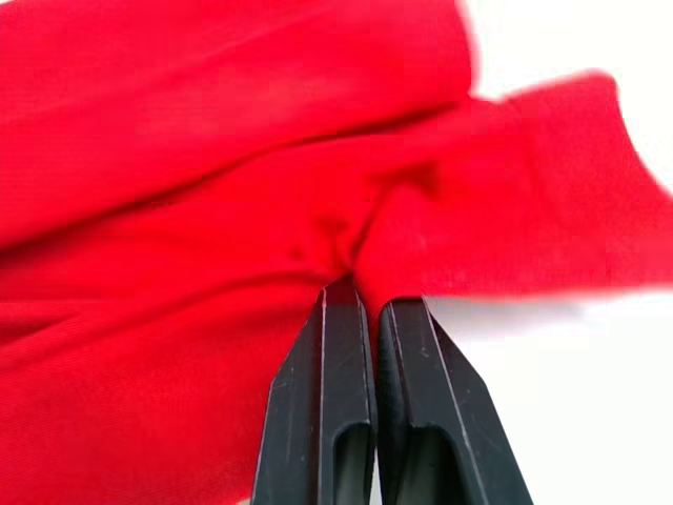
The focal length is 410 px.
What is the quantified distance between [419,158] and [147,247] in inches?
2.66

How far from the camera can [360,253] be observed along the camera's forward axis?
88mm

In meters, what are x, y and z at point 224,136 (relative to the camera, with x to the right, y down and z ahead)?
(-0.027, -0.027, 0.098)

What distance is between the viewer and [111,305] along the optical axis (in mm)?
92

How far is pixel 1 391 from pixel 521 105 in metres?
0.131

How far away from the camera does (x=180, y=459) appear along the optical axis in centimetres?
8.3

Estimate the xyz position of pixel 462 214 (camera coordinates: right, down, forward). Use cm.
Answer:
(2.8, -0.8, 9.1)

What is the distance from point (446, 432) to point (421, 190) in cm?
5.6

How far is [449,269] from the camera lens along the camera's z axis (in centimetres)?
8.5

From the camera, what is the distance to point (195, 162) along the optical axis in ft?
0.322

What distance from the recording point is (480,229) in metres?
0.089

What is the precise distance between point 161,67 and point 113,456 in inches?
3.62

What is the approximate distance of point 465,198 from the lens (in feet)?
0.305

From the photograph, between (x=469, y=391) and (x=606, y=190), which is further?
(x=606, y=190)

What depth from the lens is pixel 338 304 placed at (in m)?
0.074

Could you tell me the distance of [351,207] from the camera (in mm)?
95

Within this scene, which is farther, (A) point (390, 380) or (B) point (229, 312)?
(B) point (229, 312)

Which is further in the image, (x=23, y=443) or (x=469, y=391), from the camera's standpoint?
(x=23, y=443)

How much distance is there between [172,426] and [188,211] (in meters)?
0.048

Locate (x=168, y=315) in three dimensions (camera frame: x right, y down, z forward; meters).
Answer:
(-0.037, 0.015, 0.091)

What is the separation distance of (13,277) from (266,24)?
3.44 inches
